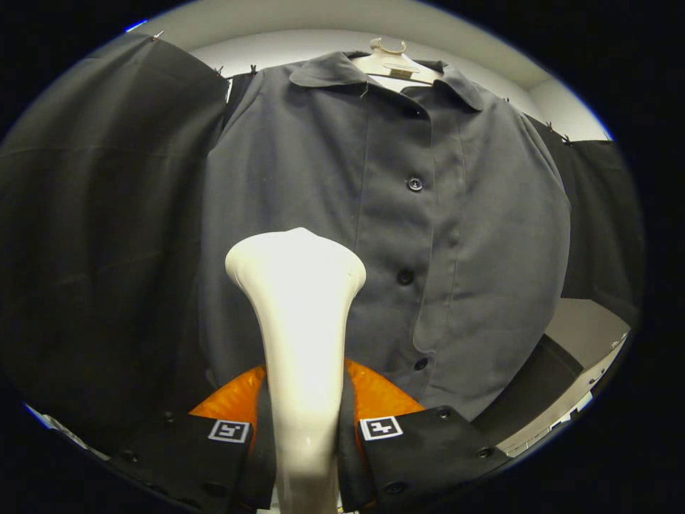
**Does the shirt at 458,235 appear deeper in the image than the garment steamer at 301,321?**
Yes

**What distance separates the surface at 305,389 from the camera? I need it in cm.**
Around 9.2 cm

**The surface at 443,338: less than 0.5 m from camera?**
Yes

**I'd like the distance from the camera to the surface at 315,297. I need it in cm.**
Around 12.2 cm

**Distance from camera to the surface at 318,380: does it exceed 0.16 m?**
No

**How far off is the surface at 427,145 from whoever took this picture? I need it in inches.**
Around 8.5 in

